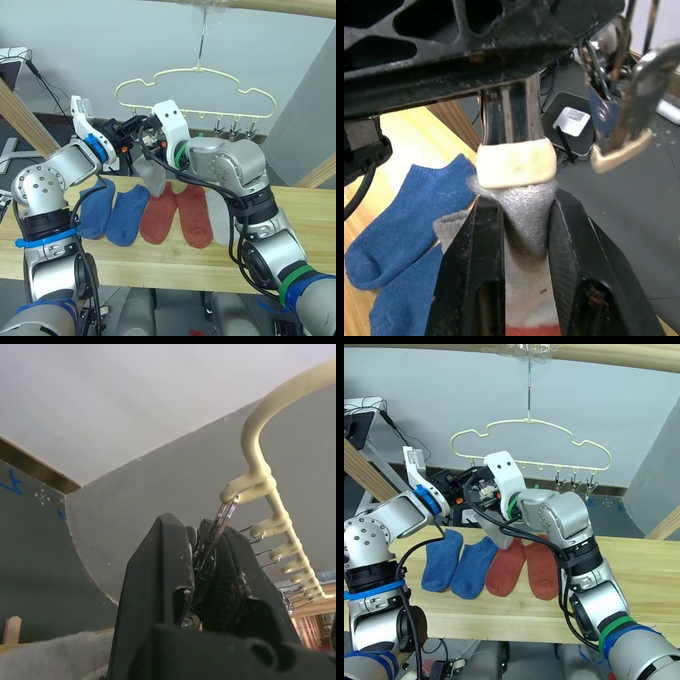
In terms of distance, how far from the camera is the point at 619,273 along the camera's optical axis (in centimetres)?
6.2

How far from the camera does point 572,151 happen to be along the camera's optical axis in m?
0.98

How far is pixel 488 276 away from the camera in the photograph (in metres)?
0.06

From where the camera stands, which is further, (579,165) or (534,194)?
(579,165)

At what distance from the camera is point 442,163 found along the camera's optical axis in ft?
1.12

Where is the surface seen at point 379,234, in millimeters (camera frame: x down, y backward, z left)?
(78, -307, 153)

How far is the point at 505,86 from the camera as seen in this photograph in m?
0.07

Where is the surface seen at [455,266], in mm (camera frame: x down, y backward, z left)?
(23, -64, 14)

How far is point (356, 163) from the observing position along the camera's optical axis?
0.09 meters

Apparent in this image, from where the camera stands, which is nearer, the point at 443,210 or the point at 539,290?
the point at 539,290

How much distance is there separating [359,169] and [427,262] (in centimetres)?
21.8

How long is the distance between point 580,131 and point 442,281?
3.231 feet

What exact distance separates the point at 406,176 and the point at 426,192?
0.04 metres

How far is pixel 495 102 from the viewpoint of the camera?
2.89 inches

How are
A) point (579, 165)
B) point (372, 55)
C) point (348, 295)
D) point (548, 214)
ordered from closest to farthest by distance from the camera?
point (372, 55) < point (548, 214) < point (348, 295) < point (579, 165)

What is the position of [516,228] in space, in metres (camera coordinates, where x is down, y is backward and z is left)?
(0.018, -0.083, -0.001)

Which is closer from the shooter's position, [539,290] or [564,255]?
[564,255]

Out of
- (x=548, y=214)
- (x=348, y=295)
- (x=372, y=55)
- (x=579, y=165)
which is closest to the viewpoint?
(x=372, y=55)

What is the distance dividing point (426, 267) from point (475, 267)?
0.25 metres

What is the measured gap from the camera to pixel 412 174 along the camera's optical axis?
332 mm

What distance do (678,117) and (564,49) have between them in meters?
1.06

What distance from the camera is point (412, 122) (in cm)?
38.8

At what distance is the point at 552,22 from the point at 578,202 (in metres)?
0.05
